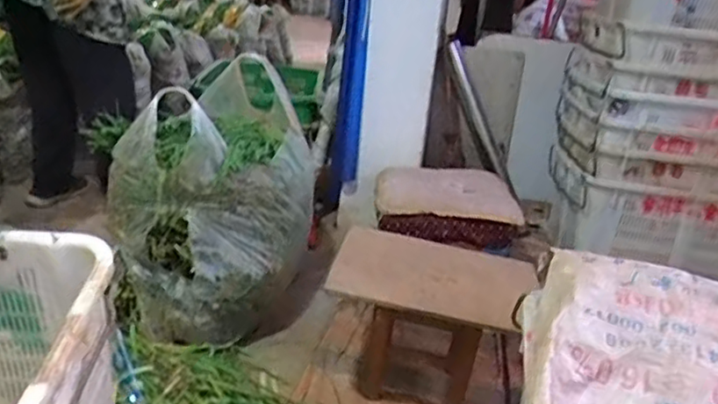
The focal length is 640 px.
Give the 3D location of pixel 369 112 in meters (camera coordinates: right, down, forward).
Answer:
(0.032, -0.281, 2.029)

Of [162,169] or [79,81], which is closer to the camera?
[162,169]

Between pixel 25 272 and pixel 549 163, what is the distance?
173.0cm

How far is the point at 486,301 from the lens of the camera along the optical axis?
1245mm

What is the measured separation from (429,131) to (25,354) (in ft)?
4.592

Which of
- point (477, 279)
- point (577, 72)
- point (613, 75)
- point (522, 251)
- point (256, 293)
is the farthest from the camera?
point (522, 251)

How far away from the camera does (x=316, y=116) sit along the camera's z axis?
7.002 feet

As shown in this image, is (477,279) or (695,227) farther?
(695,227)

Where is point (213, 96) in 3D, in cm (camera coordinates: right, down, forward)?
(-38.4, -28.0, 169.8)

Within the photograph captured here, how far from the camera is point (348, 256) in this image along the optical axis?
1.230 meters

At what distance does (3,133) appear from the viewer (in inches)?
88.40

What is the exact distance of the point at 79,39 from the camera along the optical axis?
6.268 ft

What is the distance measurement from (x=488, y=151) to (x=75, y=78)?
1383 millimetres

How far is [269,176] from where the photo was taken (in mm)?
1454

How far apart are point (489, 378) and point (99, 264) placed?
0.963 metres

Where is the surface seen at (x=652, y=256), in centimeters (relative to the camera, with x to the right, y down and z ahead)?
(94.7, 17.7, 207.3)

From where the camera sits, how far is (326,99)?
215.1 cm

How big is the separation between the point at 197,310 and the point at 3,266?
21.15 inches

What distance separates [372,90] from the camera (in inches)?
78.27

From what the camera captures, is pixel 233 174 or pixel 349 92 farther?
pixel 349 92

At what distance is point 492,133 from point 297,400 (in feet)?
4.090

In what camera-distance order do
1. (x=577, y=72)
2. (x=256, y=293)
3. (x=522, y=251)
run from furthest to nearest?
(x=522, y=251) → (x=577, y=72) → (x=256, y=293)

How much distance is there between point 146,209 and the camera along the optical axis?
138.6cm
